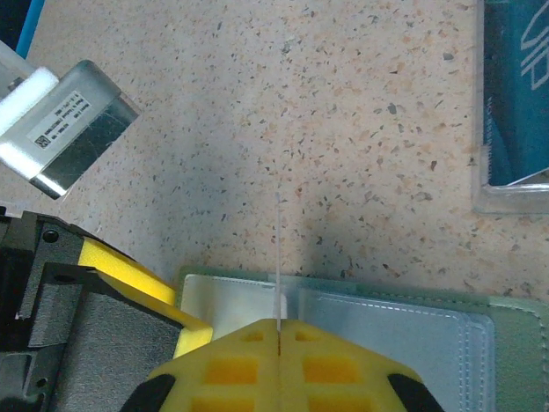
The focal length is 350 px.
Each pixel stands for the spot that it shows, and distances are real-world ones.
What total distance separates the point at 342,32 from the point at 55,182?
13.5 cm

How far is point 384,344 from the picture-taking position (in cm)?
12.2

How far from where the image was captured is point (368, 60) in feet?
0.489

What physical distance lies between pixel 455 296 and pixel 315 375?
0.213ft

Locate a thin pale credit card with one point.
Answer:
[278, 250]

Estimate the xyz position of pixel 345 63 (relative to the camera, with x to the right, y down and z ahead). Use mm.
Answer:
(32, -64, 156)

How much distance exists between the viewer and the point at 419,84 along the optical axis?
0.437 feet

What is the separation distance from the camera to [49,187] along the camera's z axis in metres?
0.107

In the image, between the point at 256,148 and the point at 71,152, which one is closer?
the point at 71,152

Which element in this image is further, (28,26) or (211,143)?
(28,26)

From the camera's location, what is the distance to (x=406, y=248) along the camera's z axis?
0.124 m

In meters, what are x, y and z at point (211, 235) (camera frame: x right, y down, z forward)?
(-0.034, 0.016, 0.185)

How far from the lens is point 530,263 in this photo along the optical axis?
0.102 metres

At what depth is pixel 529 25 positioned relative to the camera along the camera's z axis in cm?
9.0

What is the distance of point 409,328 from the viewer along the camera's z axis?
118mm

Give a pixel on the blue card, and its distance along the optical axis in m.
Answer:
[520, 91], 0.091 m

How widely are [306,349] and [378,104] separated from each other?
106 mm

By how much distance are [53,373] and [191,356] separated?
0.067 m

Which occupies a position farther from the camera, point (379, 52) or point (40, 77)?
point (379, 52)
